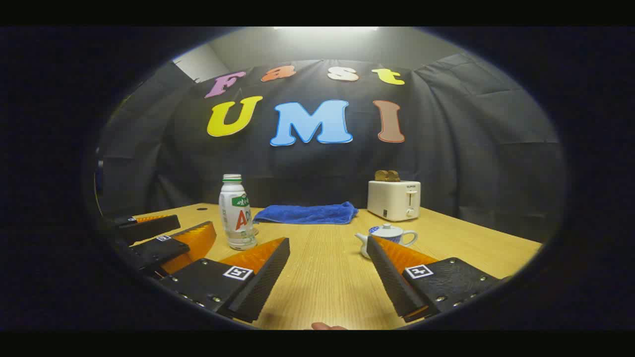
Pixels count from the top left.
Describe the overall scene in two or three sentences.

A wide, fisheye view shows a light wooden table holding several household items, with black and orange gripper fingers reaching in from the lower edge. Behind the table hangs a dark cloth backdrop decorated with large colorful letters.

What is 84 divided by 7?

12

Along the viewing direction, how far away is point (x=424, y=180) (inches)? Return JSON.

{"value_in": 26.4}

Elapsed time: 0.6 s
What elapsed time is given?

0.6 s

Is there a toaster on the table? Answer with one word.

Yes

